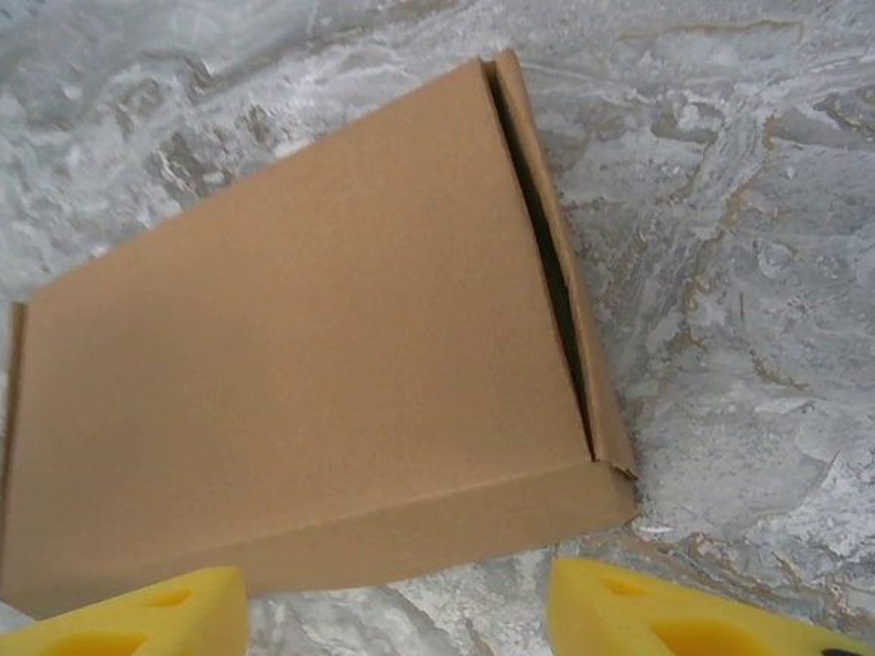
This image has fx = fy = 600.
<question>what is distance of the box to the camera
No need to be exact.</question>
<answer>212 mm.</answer>
<question>Determine the physical width of the box. No need to be exact.</question>
<answer>179 mm.</answer>
